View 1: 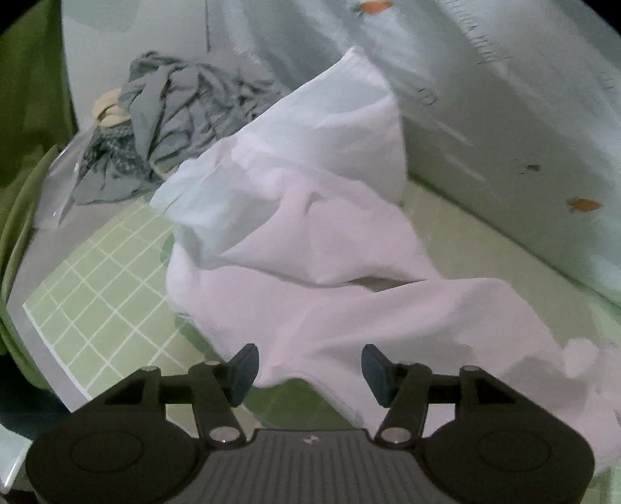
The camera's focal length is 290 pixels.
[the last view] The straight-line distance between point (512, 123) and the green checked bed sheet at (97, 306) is 62.8 centimeters.
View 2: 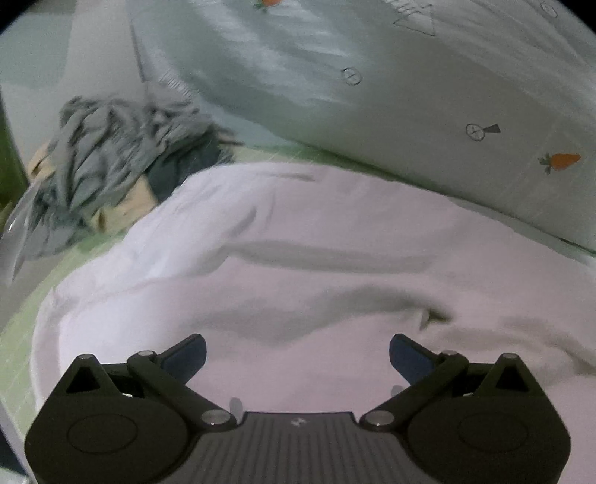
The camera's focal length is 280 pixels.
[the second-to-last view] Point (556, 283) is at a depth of 41.3 centimeters.
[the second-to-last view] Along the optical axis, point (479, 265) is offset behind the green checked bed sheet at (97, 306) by 12.9 centimeters.
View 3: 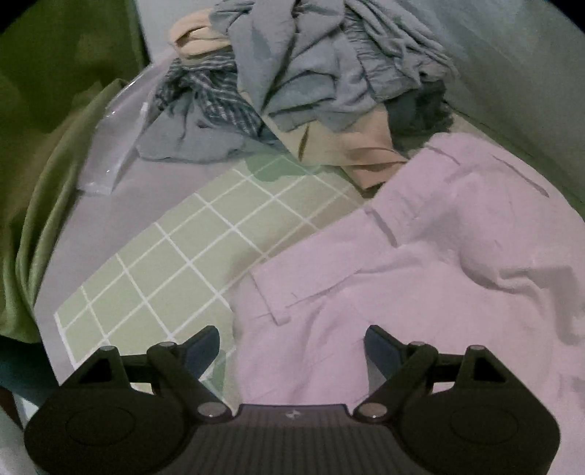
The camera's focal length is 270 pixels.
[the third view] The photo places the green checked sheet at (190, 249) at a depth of 21.3 centimeters.
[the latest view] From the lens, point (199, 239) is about 21.7 centimeters away.
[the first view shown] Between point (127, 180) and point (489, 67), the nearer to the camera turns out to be point (489, 67).
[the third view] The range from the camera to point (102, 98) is 26.1 centimeters.
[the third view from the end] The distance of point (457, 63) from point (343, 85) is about 19.1 centimeters.
